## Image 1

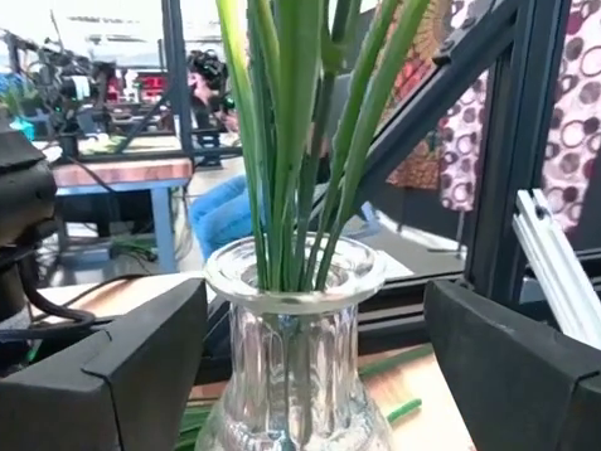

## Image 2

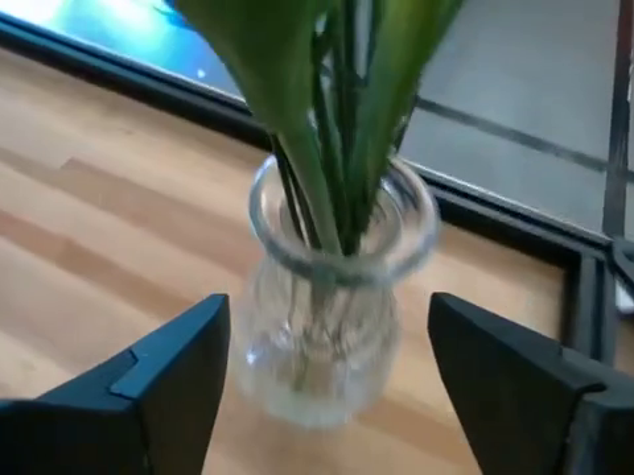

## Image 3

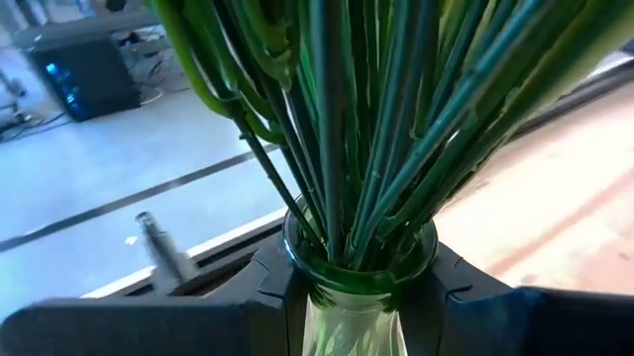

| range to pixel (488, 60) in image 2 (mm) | 2033 |
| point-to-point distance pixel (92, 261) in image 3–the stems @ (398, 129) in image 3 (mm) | 1755 |
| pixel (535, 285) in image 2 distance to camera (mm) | 268 |
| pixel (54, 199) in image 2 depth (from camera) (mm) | 263 |
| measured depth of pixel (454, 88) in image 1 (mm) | 257 |
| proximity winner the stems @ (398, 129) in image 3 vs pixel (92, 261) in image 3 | stems @ (398, 129) in image 3 |
